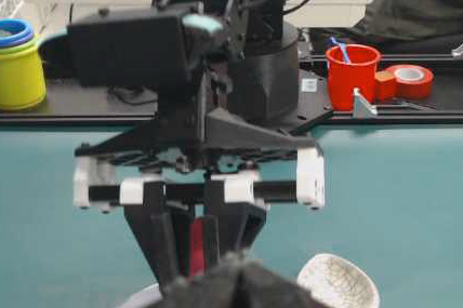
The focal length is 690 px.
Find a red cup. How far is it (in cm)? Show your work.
Pixel: (353, 72)
Endpoints: (328, 77), (374, 77)
Apparent span = 374 - 328 = 46 px
Real span: about 5.5 cm
Depth = focal length * real span / apparent span = 690 * 5.5 / 46 = 82.5 cm
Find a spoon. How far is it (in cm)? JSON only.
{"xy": [197, 245], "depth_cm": 37.5}
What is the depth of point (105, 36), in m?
0.313
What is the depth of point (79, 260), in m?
0.599
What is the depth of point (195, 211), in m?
0.402
